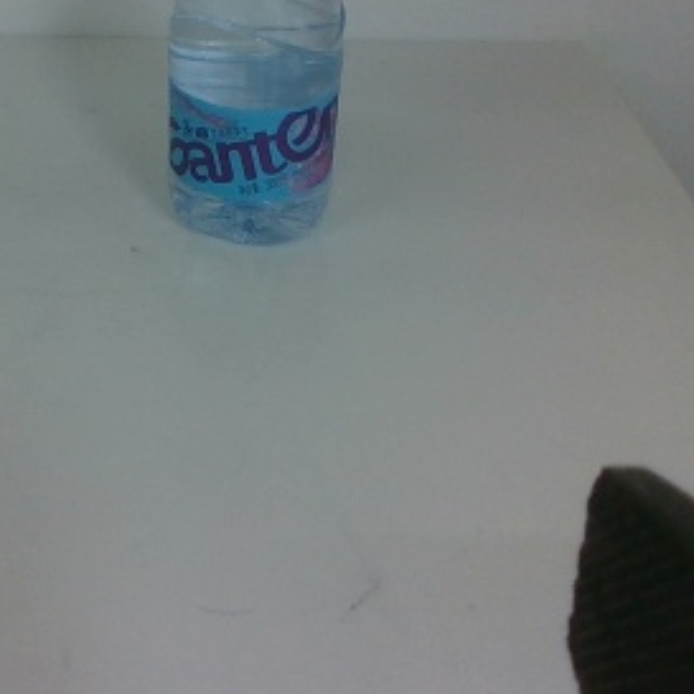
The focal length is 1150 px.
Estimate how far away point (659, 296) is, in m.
0.43
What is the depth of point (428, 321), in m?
0.41
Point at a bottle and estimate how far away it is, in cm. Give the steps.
Pixel: (260, 19)
Edges: (174, 6), (344, 16)
Span in the image = sqrt((344 - 174)**2 + (16 - 6)**2) = 170 px
Physical span ~ 6.3 cm
Distance = focal length * physical span / span in the image = 1150 * 6.3 / 170 = 42.6 cm
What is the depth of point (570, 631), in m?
0.12
